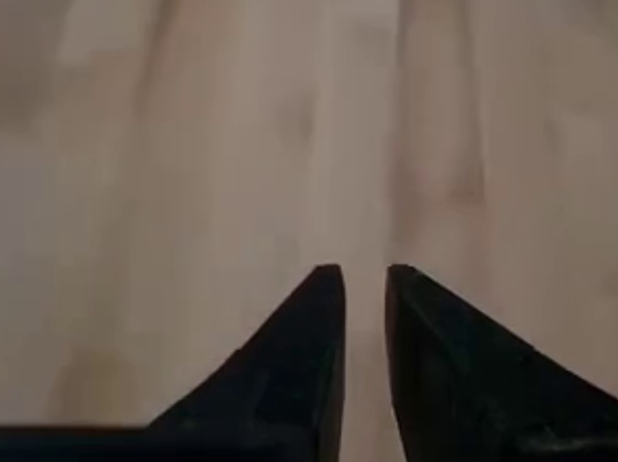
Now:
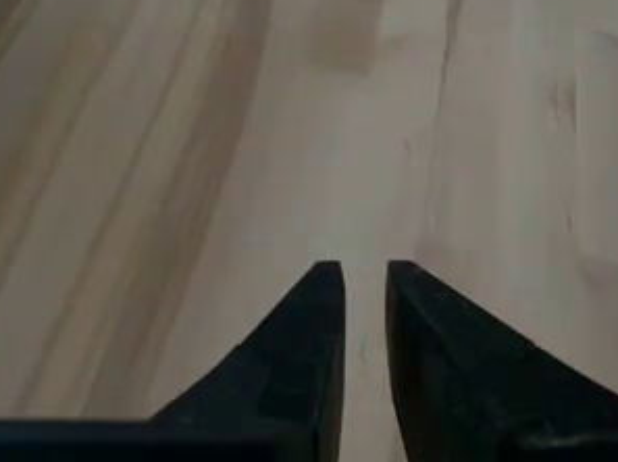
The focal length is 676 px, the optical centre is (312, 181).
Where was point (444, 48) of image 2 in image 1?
[142, 75]
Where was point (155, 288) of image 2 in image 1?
out of view
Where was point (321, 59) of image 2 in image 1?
out of view
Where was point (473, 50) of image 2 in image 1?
[182, 72]
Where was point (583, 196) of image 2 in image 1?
[311, 248]
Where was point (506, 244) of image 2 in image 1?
[199, 333]
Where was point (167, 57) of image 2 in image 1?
out of view
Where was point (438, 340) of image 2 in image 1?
on the gripper
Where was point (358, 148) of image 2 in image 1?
[7, 231]
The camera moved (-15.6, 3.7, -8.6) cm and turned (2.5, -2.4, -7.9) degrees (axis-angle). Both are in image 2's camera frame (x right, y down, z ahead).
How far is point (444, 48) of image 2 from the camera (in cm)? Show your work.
Same point in image 1: (142, 75)
Lens distortion: small
With the camera's turn undone = (142, 75) rotated by (-2.5, 2.4, 7.9) degrees = (187, 86)
Parallax in x = 187 - 444 = -257 px
Pixels from centre = 187 - 312 = -125 px
Depth = (focal length * move right - pixels from centre * move ahead) / parallax = (676 * (-15.6) - (-125) * (-8.6)) / (-257) = (-10545.6 - 1075) / (-257) = -11620.6 / (-257) = 45.2 cm
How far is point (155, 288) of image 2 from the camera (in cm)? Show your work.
Same point in image 1: out of view, so can't triangulate
Depth ≈ 33.2 cm
